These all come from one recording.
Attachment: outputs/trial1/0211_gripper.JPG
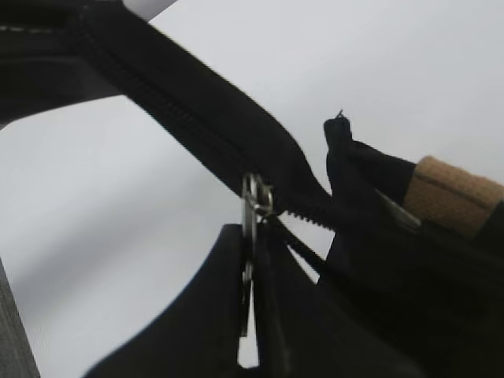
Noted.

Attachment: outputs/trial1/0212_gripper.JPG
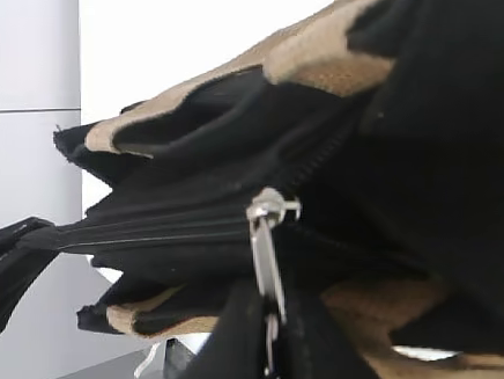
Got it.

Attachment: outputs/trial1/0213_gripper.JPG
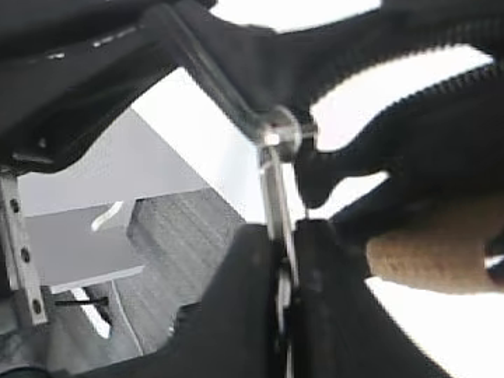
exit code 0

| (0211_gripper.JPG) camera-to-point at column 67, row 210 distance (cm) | 42.5 |
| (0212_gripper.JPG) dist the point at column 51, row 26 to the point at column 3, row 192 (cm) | 25.1 |
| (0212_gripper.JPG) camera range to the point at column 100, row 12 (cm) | 66.0 |
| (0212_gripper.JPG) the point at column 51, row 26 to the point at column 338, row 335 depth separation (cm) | 70.6 |
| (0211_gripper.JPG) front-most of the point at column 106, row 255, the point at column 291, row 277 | point at column 291, row 277 |
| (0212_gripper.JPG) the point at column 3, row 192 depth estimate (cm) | 85.6 |
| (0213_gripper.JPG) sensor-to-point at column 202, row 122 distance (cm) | 56.1 |
